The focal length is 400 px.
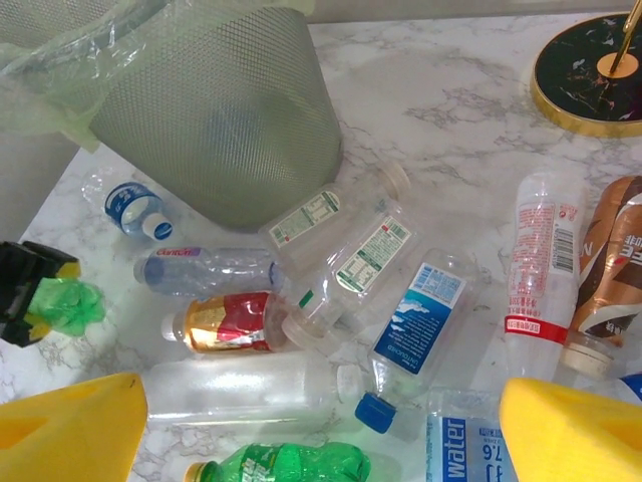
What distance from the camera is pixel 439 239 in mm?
408

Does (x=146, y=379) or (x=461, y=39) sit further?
(x=461, y=39)

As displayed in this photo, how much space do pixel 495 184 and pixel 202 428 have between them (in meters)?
0.396

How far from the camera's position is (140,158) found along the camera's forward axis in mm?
347

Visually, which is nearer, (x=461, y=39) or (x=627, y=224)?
(x=627, y=224)

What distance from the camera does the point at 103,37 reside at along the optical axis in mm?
226

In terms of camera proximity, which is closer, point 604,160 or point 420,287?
point 420,287

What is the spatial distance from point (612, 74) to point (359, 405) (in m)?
0.416

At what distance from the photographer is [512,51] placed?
48.2cm

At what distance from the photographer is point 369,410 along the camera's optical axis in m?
0.324

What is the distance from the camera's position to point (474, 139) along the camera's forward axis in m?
0.446

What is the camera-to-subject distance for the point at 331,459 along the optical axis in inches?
12.30

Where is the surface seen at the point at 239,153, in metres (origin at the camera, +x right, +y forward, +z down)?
(-0.073, 0.352, -0.081)

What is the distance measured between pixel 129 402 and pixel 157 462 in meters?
0.384

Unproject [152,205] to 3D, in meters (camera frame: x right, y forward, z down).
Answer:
(-0.214, 0.502, -0.050)

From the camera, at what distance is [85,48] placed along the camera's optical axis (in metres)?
0.228

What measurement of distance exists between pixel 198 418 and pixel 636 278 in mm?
405

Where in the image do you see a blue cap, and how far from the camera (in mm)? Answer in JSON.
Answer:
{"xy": [375, 413], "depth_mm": 322}
